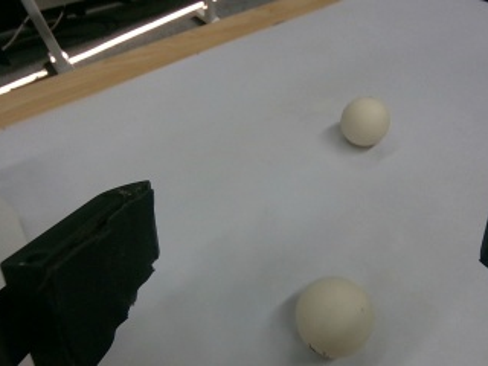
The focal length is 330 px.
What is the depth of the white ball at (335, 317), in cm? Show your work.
Physical span ≈ 3.8 cm
Edges: (296, 317), (372, 317)
Apparent span = 372 - 296 = 76 px
Depth = focal length * physical span / apparent span = 330 * 3.8 / 76 = 16.5 cm
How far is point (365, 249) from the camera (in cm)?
22.2
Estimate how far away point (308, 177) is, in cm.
26.2
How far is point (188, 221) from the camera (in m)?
0.232
